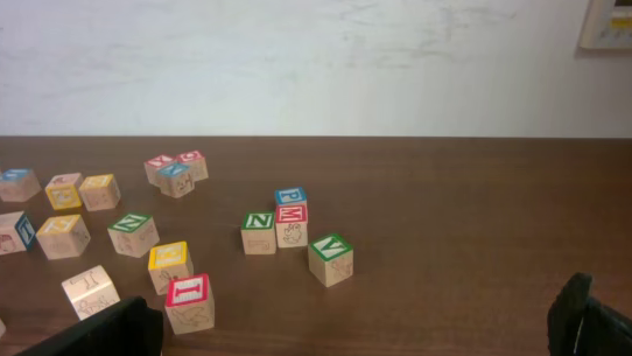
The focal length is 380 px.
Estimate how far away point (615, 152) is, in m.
0.581
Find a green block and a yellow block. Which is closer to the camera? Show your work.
Green block: pixel (260, 218), depth: about 37.5 cm
Yellow block: pixel (167, 253), depth: about 33.1 cm
Comparison: 33.1 < 37.5
Closer: yellow block
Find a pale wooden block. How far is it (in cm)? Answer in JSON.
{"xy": [91, 293], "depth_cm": 29.4}
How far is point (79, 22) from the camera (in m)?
0.554
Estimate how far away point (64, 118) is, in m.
0.631
